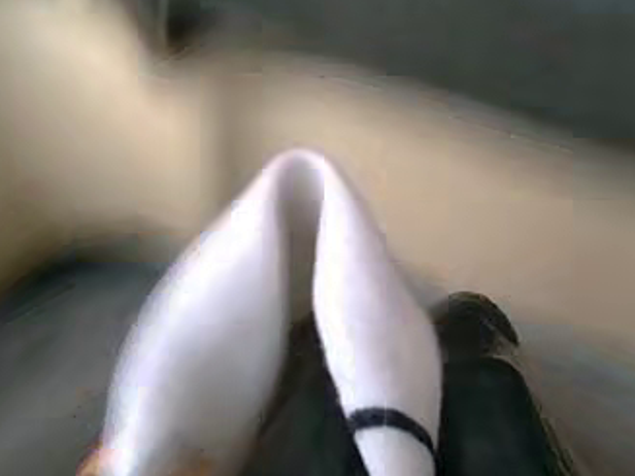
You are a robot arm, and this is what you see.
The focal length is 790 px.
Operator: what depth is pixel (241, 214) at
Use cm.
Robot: Approx. 8.2 cm
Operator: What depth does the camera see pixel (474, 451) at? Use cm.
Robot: Approx. 6.0 cm
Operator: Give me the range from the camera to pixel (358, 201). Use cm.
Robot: Approx. 8.0 cm
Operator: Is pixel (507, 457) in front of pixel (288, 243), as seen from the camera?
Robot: Yes
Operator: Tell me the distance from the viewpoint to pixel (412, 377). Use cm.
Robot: Approx. 6.5 cm
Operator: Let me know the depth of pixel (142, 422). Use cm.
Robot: Approx. 6.7 cm
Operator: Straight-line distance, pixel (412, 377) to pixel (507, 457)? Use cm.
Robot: Approx. 1.0 cm
